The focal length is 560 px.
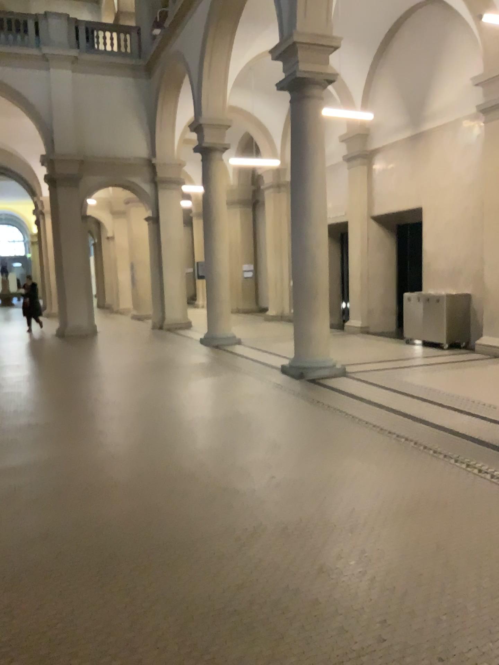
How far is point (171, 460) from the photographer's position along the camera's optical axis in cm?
470

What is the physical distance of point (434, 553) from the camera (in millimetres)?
3074

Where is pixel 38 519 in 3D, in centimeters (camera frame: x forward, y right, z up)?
(364, -137, -127)

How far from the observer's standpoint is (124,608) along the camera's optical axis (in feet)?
8.71

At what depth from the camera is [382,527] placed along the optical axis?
11.1ft

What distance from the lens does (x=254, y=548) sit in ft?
10.4

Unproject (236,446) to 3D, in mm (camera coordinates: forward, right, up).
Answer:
(4980, -106, -1087)

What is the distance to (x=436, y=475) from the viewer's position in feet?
13.8

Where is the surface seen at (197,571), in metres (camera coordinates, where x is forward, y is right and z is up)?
(2.95, -0.27, -1.30)

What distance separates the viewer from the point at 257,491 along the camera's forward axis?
400cm

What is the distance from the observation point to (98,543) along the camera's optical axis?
3.30 metres

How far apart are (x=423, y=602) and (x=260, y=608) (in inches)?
30.4

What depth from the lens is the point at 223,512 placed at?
12.0ft

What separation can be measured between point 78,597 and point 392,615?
4.97 feet
